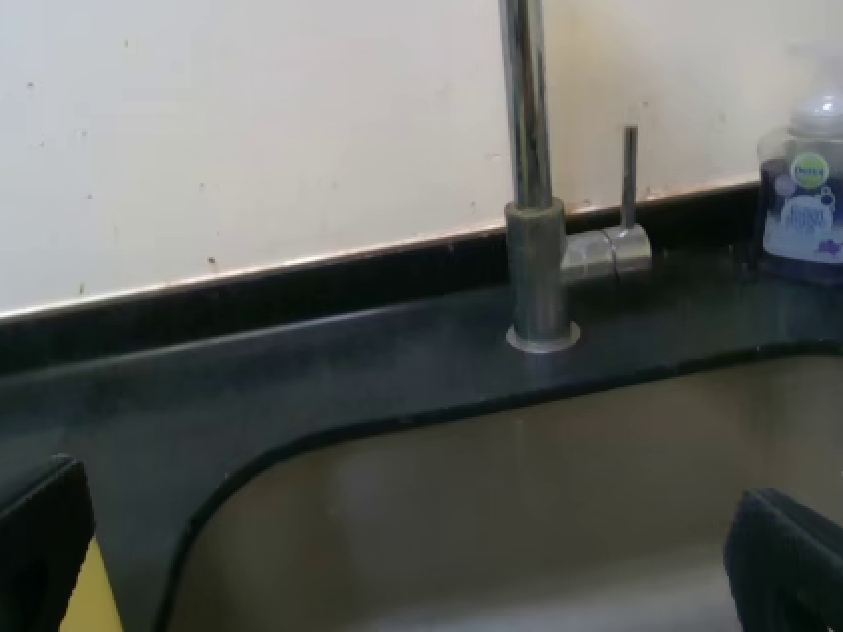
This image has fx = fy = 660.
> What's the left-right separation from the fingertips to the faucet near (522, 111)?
63 millimeters to the right, roughly.
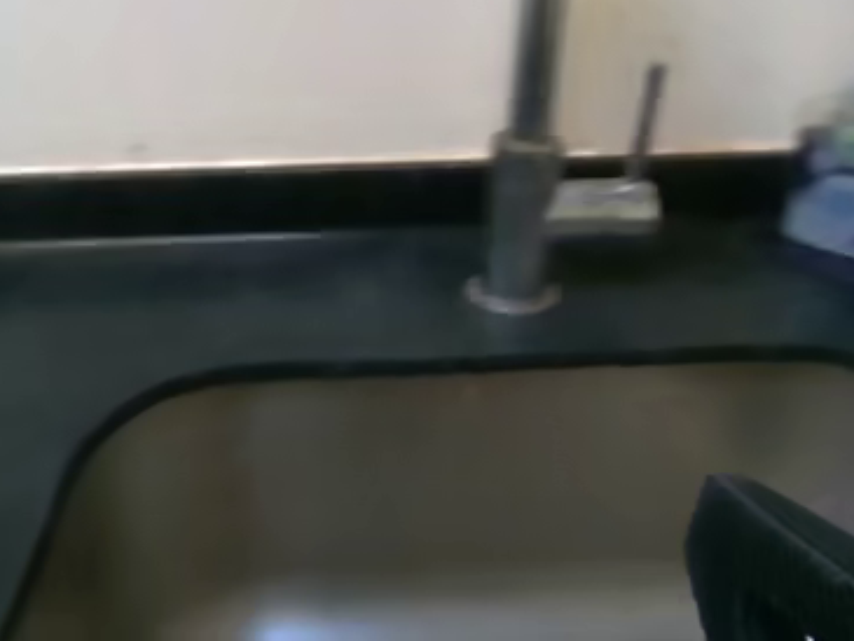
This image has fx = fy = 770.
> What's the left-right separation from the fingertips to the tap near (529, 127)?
108 millimeters to the right, roughly.
